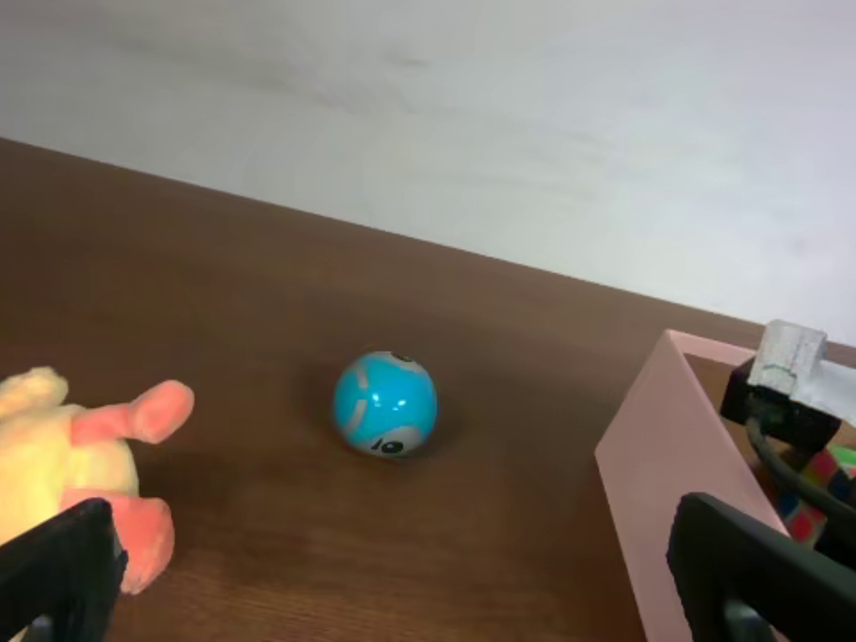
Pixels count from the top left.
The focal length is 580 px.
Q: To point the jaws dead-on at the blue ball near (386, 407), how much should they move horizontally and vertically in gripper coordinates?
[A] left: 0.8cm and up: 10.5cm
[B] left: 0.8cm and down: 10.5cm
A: [B] left: 0.8cm and down: 10.5cm
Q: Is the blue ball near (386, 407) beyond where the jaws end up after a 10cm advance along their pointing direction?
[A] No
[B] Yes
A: [B] Yes
